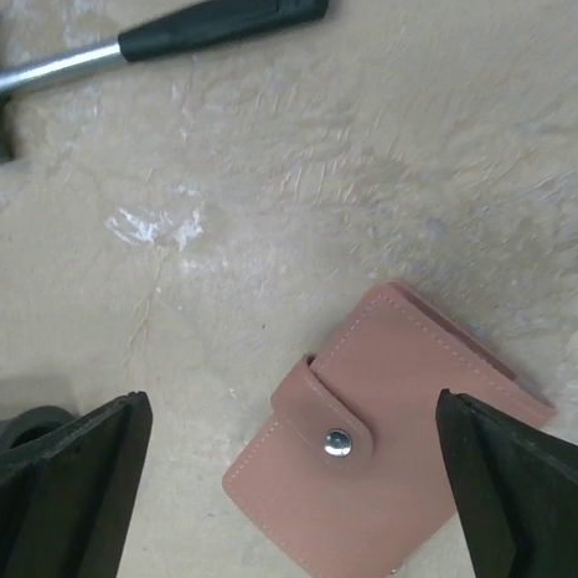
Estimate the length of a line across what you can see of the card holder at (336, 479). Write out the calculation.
True size ≈ 7.8 cm
Edges: (298, 363), (452, 515)
Size in the image = √((452 − 298)² + (515 − 363)²) = 216 px
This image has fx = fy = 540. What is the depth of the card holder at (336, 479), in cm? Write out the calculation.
Depth = focal length × true size ÷ size in the image = 540 × 7.8 ÷ 216 = 19.5 cm
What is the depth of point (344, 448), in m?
0.188
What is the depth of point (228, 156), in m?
0.215
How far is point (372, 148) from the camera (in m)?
0.199
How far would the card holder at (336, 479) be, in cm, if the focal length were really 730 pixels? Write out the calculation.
Depth = focal length × true size ÷ size in the image = 730 × 7.8 ÷ 216 = 26.4 cm
